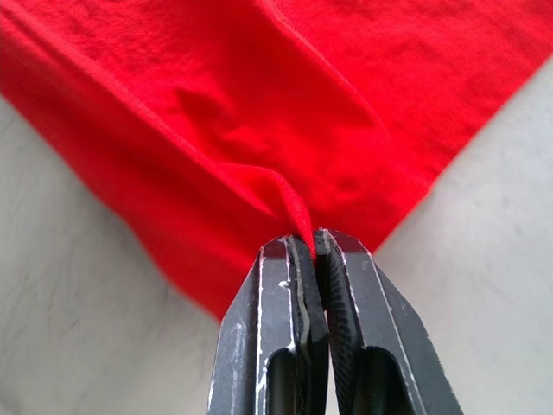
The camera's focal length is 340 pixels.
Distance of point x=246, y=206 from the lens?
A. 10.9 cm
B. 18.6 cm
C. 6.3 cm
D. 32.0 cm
A
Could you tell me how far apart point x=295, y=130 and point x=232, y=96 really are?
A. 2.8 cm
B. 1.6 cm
A
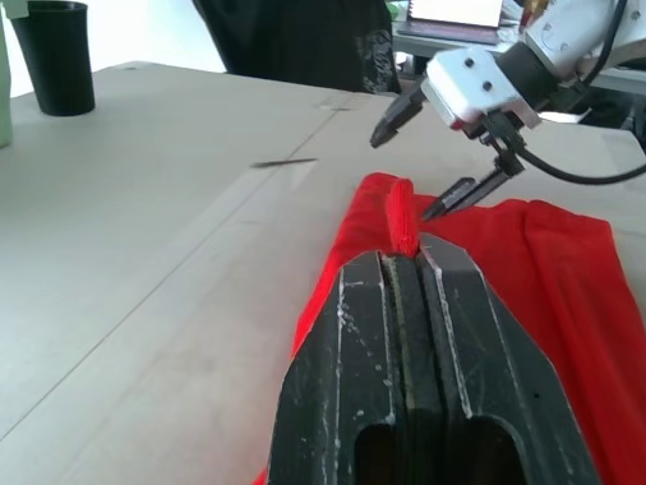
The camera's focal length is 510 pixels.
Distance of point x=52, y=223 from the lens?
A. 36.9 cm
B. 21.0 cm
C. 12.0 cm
A
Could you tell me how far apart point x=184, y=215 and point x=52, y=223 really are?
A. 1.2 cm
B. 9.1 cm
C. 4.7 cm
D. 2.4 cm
B
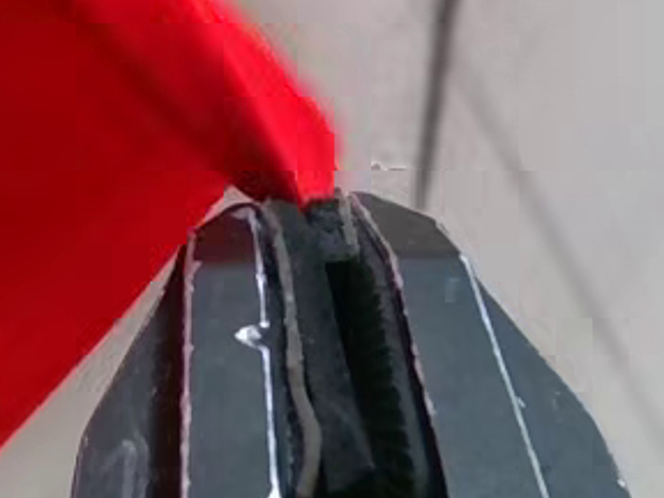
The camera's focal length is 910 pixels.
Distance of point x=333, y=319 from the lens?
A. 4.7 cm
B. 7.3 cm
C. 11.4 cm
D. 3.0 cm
B
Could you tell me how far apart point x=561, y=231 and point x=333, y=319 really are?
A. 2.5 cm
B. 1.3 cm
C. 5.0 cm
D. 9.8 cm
D
